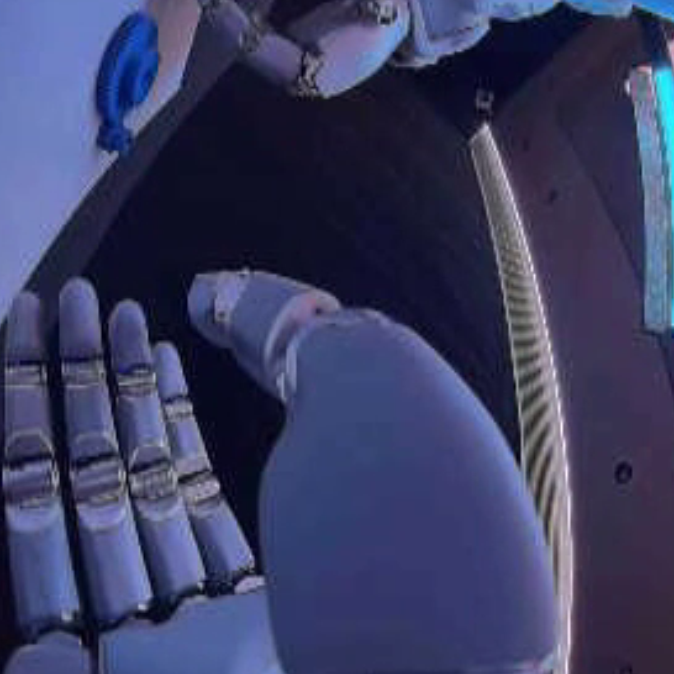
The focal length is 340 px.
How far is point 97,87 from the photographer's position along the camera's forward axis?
0.149m

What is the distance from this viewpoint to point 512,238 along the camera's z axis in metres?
2.303

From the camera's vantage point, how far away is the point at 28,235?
137 mm

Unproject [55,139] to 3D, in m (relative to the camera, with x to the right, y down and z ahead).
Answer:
(-0.145, -0.094, 0.129)

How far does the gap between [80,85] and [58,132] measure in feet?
0.080

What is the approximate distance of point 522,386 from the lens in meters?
1.836

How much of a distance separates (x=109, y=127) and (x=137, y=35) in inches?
2.11

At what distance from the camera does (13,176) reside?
0.340ft

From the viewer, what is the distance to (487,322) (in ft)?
6.101

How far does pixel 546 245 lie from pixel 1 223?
2419mm

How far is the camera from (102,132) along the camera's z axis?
176 mm

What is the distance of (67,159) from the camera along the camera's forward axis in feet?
0.497

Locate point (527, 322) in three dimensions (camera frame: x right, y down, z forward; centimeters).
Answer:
(119.6, -10.3, 196.7)

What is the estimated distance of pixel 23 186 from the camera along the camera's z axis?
0.115 metres

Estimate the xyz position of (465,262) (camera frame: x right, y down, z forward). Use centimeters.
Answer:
(75.6, -35.5, 191.8)
